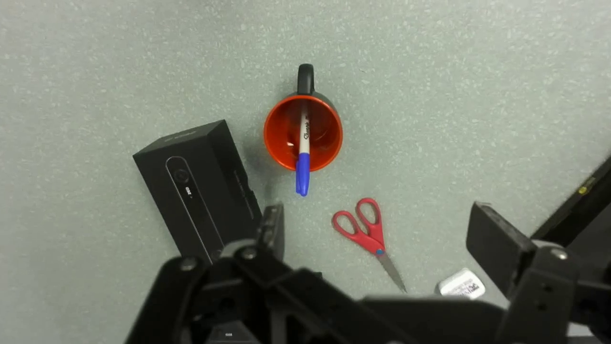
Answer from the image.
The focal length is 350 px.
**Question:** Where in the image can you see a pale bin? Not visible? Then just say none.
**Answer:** none

**Question:** Judging from the image, how far is point (140, 138) from point (362, 91) in centimetres?
**Answer:** About 31.7 cm

**Question:** Point to the small white case, then give the depth in centimetres. Not visible? Then just say none.
**Answer:** (462, 284), 53.1 cm

